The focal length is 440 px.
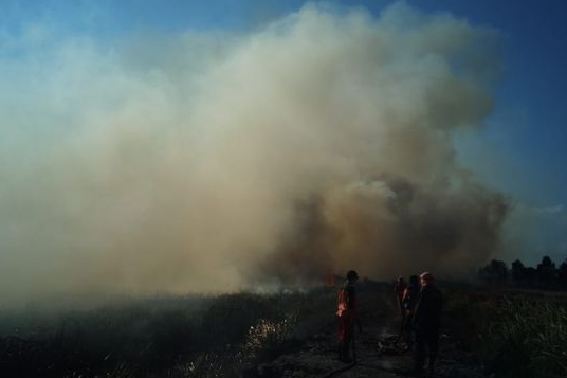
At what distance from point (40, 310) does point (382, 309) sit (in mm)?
22985

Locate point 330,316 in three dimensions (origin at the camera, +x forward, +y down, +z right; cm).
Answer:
(2864, 810, 292)

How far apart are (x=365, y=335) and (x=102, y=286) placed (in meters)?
32.6

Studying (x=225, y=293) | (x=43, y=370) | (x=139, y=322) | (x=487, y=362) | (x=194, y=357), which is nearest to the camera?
(x=43, y=370)

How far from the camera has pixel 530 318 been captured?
50.3 feet

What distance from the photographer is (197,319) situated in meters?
23.3

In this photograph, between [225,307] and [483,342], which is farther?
[225,307]

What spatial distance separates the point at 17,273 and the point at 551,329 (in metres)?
43.6

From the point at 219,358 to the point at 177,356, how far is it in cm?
175

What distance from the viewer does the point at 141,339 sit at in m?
18.0

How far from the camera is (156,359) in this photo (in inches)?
643

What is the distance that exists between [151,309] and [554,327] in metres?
20.5

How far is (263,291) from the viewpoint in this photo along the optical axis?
49271 millimetres

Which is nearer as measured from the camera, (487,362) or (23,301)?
(487,362)

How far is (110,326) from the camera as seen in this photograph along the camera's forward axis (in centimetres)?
1925

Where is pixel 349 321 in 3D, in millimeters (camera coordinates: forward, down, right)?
(14718, 4320, 2110)

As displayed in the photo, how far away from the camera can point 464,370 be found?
13.8 metres

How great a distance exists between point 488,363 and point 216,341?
36.4 feet

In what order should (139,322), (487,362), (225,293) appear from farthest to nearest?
(225,293), (139,322), (487,362)

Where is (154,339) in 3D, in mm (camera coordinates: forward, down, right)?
(18247, 6298, -5387)

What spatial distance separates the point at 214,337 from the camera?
20541 mm

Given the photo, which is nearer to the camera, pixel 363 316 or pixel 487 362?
pixel 487 362

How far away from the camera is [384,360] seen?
15.3 meters
